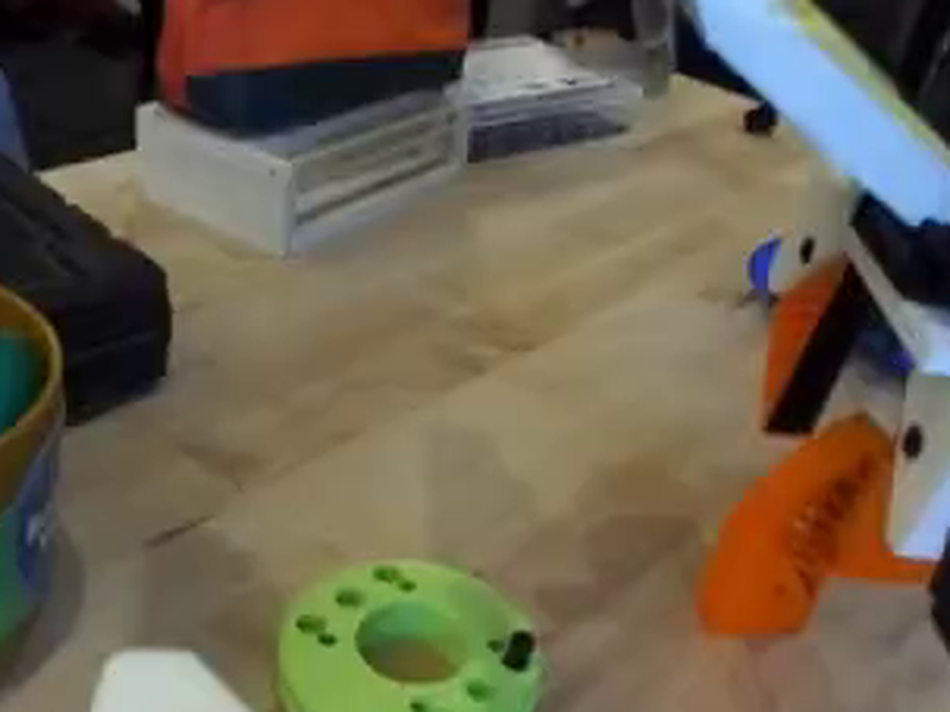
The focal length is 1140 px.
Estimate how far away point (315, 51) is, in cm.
63.7
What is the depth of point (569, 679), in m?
0.402
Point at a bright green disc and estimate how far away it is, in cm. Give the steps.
Location: (406, 644)
Edge pixels: (280, 671), (543, 671)
Apparent size = 543 - 280 = 263 px
Physical size ≈ 8.6 cm
Distance = focal length × physical size / apparent size = 1140 × 8.6 / 263 = 37.3 cm
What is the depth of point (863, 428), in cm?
39.0
